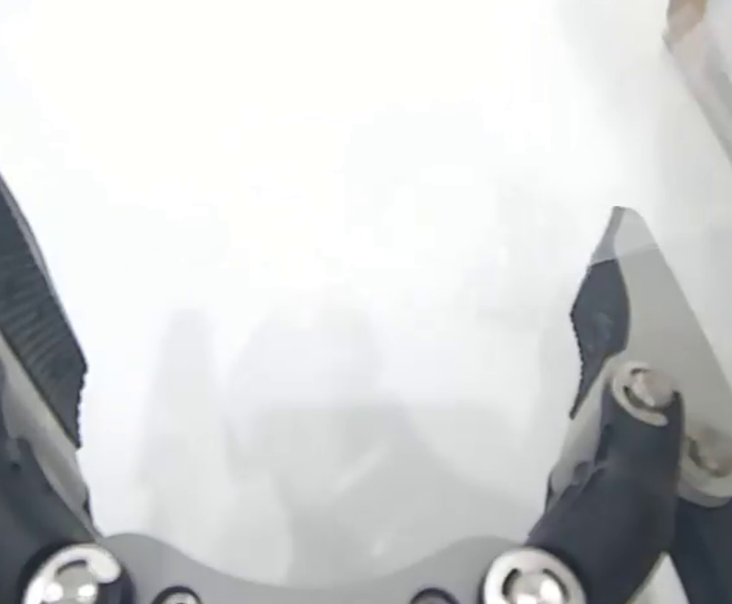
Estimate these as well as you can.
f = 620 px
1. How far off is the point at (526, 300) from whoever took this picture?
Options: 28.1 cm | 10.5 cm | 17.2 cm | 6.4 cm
17.2 cm
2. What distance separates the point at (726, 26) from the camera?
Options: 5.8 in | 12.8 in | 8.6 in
5.8 in
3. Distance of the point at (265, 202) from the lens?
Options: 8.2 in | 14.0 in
8.2 in
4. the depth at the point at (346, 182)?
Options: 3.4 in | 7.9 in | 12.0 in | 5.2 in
7.9 in
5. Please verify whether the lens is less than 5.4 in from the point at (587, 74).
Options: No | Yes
No
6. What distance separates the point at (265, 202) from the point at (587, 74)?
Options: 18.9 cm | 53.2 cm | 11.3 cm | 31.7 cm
11.3 cm
